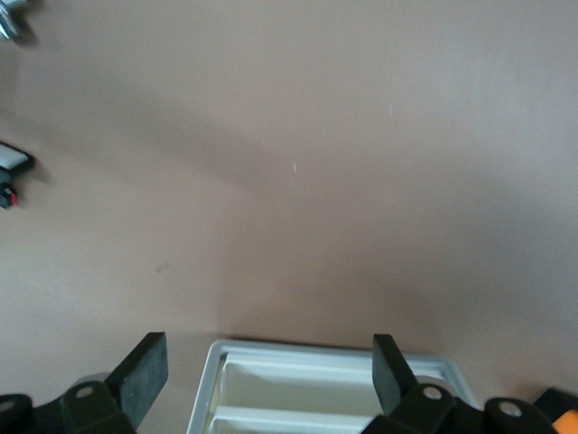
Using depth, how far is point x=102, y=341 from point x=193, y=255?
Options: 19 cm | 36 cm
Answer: 19 cm
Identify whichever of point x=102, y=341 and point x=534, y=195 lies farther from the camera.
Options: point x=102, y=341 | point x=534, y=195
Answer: point x=102, y=341
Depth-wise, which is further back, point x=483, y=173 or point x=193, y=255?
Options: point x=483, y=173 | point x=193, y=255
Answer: point x=193, y=255
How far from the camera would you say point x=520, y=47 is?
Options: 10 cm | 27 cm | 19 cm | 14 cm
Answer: 27 cm
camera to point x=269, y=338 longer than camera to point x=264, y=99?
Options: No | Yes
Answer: Yes
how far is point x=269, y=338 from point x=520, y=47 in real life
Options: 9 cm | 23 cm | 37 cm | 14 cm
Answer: 37 cm
